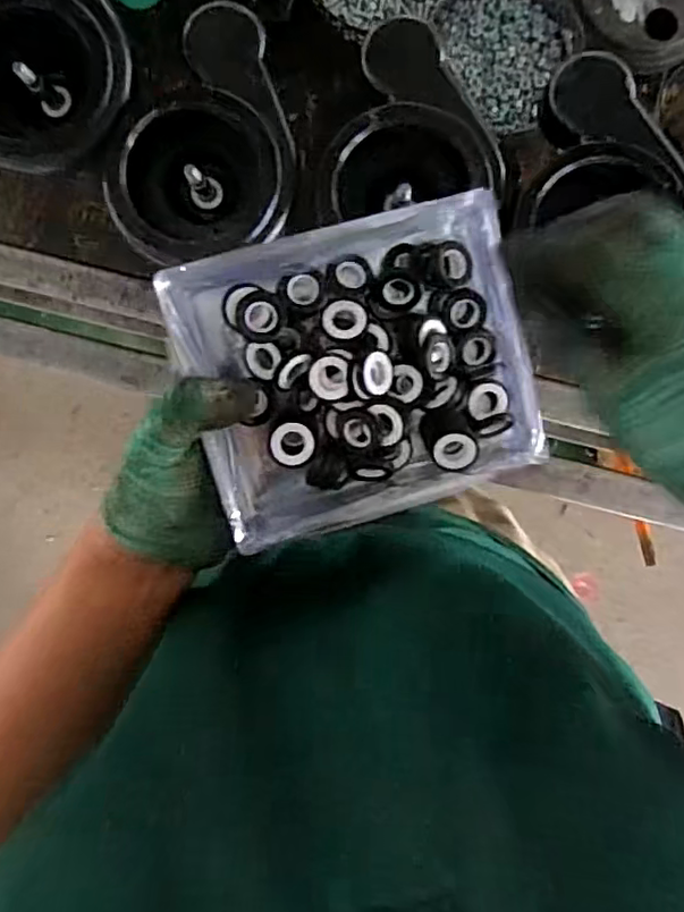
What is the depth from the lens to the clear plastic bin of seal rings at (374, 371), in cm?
35.3
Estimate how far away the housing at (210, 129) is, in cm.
45.2
